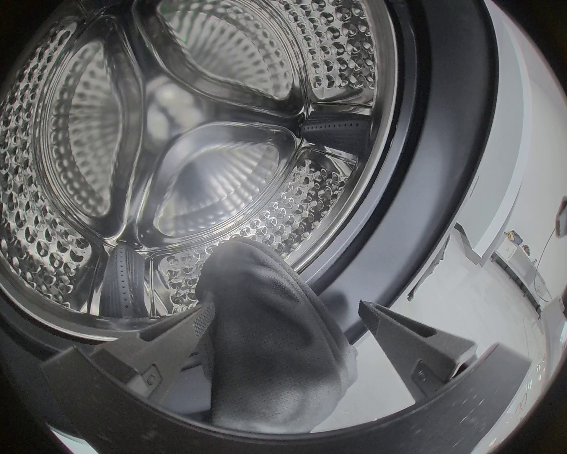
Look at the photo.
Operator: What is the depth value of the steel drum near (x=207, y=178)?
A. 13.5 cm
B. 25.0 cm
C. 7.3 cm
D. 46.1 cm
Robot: B
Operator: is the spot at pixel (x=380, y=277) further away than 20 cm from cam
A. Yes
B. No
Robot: B
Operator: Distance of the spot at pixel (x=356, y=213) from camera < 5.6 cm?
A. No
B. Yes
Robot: A
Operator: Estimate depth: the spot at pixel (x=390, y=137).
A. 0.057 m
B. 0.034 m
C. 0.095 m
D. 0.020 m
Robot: C
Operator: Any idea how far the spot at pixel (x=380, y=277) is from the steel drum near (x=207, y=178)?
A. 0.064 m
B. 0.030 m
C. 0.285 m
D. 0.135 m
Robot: C
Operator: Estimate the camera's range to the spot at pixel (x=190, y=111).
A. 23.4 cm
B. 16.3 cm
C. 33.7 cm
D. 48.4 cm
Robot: B
